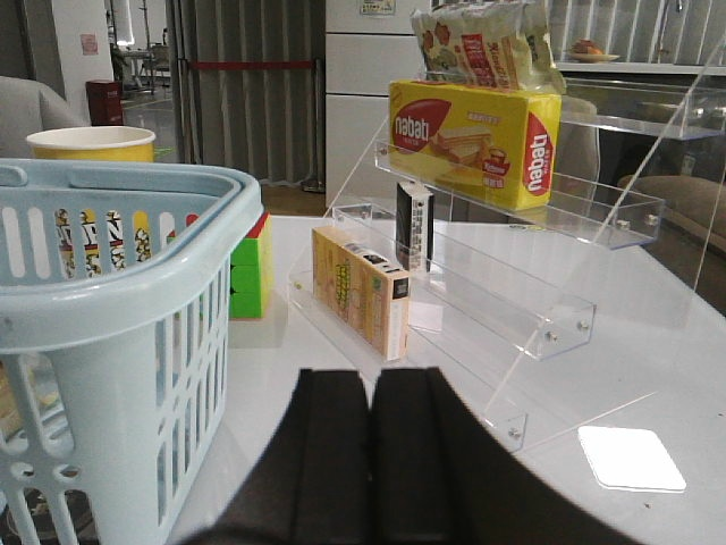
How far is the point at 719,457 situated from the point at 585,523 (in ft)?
1.37

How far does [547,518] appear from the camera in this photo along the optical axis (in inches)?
2.77

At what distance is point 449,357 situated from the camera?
1.694ft

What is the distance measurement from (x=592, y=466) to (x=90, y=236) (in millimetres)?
392

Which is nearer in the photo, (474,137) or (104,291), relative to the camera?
(104,291)

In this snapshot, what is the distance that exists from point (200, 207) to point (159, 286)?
183 millimetres

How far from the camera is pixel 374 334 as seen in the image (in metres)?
0.51

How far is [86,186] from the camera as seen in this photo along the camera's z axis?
40.1 centimetres

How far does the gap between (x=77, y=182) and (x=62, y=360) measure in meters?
0.22

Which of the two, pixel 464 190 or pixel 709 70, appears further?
pixel 464 190

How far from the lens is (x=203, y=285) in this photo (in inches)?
9.80

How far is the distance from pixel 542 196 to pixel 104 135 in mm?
467

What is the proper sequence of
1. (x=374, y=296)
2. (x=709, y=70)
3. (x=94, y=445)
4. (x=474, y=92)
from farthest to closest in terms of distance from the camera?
(x=374, y=296) → (x=474, y=92) → (x=709, y=70) → (x=94, y=445)

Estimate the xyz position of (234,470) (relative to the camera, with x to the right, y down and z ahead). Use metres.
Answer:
(-0.084, 0.142, 0.379)

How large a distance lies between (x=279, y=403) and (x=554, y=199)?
10.89 inches

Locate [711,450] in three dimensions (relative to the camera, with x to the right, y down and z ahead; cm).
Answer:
(25.5, 13.8, 40.7)

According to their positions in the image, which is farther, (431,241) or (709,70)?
(431,241)

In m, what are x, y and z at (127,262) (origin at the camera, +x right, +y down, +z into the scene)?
(-0.171, 0.003, 0.414)

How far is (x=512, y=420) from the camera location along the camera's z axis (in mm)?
417

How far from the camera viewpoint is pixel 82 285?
20.5cm

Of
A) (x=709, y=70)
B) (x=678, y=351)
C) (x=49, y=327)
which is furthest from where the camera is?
(x=678, y=351)

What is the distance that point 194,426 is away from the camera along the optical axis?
1.101 feet

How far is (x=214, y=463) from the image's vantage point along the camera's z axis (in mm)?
384
